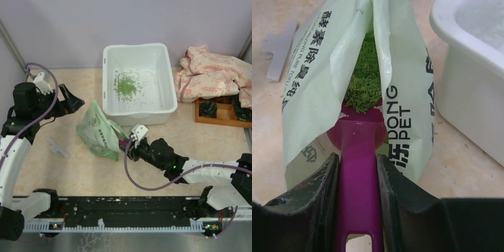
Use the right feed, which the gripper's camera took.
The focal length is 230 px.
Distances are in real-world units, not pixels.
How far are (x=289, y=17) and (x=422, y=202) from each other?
49.1 centimetres

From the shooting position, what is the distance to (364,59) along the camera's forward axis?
0.565 feet

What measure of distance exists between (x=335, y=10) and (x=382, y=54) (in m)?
0.07

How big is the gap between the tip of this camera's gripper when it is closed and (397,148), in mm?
25

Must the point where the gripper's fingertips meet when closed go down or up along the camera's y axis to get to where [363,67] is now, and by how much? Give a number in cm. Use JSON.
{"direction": "up", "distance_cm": 6.6}

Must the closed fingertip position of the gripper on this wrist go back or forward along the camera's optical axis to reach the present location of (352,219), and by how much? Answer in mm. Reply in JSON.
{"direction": "back", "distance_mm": 49}

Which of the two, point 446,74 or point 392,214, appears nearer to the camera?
point 392,214

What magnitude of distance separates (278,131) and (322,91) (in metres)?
0.22

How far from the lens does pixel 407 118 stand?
15.0 centimetres

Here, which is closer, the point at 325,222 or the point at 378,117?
the point at 325,222

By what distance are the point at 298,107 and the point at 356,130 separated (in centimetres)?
4.3

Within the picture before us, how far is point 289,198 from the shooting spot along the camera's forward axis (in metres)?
0.08

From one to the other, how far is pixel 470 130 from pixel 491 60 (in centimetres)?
11.8

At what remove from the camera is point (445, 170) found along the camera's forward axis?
0.938 feet

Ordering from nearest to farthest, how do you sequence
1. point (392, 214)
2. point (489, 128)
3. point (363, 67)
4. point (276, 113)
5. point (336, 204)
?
point (392, 214) → point (336, 204) → point (363, 67) → point (489, 128) → point (276, 113)

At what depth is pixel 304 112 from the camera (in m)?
0.12

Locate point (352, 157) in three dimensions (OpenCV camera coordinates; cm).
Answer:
(-1.5, 1.8, 13.1)

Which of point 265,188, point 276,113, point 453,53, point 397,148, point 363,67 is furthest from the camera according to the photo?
point 276,113

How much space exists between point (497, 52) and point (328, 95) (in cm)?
14.0

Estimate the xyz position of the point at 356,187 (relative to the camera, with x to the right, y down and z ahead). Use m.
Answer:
(-0.011, 0.031, 0.113)

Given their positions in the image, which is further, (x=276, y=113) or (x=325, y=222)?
(x=276, y=113)

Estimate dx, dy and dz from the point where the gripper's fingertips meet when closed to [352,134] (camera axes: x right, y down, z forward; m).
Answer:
(-0.006, -0.016, 0.004)

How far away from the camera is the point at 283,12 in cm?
46.1

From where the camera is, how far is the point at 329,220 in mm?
88

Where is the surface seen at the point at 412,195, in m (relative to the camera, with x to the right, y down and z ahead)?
(0.012, 0.025, 0.081)

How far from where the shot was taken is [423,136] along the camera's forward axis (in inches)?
6.22

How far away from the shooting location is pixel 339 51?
0.12 meters
